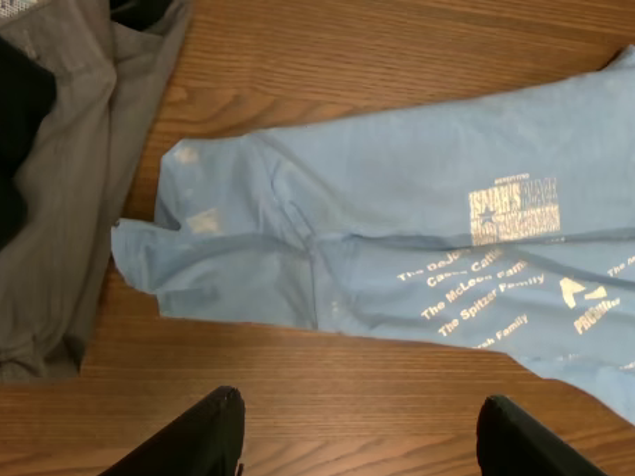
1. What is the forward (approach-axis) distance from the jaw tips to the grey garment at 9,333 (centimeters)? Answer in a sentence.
Looking down the gripper's axis, the fingertips are behind the grey garment at 9,333 by 14 centimeters.
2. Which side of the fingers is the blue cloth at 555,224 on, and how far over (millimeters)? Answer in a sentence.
Compared with the fingertips, the blue cloth at 555,224 sits off to the side by 178 millimeters right.
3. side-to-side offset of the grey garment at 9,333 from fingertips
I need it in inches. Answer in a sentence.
The left/right gap between the gripper fingers and the grey garment at 9,333 measures 8 inches left.
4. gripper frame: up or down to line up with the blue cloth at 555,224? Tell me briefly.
It's down.
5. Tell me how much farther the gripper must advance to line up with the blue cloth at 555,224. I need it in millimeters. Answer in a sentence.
The gripper's remaining advance to be level with the blue cloth at 555,224 is 317 millimeters.
